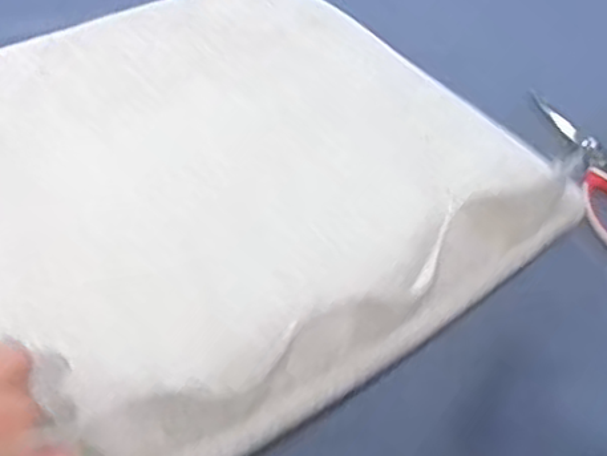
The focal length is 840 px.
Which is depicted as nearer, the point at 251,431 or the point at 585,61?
the point at 251,431

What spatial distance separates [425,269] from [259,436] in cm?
13.1

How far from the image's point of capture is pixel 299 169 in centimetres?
57.2

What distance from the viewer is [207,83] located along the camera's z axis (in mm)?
623

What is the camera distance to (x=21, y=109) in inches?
23.39

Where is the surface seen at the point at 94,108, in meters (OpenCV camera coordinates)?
(-0.139, -0.082, 0.599)

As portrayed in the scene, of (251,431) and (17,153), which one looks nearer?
(251,431)

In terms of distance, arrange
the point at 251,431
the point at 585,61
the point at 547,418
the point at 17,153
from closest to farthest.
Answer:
the point at 251,431
the point at 547,418
the point at 17,153
the point at 585,61

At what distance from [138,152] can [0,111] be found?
9.7cm

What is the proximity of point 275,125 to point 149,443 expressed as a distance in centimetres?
25.7

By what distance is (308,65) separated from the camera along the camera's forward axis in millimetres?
631

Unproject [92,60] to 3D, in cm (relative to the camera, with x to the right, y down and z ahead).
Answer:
(-15.0, -12.1, 63.7)

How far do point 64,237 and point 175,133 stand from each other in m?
0.114

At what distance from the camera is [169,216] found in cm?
53.8

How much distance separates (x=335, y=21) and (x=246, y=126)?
0.418 feet

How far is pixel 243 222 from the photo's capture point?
0.538 m

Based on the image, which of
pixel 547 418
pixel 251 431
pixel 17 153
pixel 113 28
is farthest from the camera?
pixel 113 28

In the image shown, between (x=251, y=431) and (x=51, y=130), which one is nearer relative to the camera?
(x=251, y=431)

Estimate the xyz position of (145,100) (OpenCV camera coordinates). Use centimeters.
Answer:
(-10.8, -8.9, 60.9)

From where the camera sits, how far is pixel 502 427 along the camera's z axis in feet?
1.656

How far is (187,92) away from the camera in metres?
0.616

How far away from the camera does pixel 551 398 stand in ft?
1.652

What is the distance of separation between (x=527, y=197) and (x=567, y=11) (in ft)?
1.435
